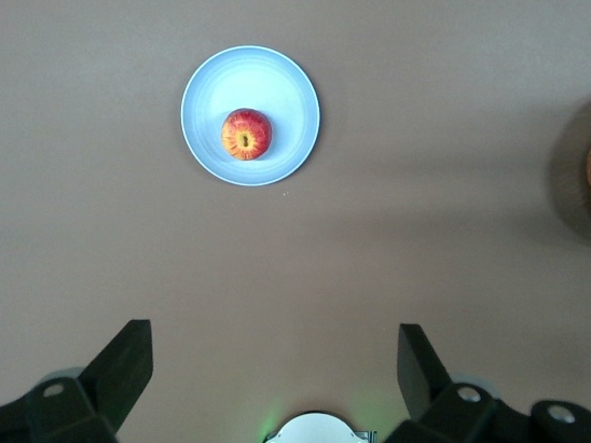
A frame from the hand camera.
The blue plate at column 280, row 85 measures 19.9 cm across.
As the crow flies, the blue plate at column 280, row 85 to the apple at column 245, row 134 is 9.8 cm.
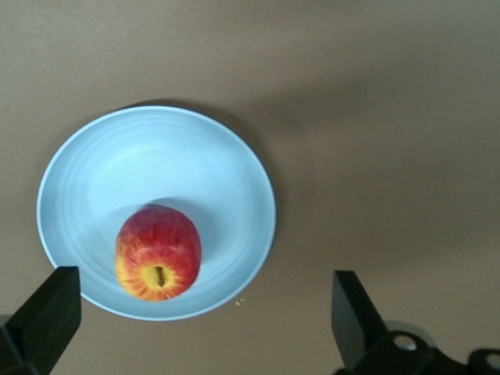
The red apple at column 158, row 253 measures 6.7 cm across.
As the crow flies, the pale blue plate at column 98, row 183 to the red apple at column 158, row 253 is 8.8 cm.
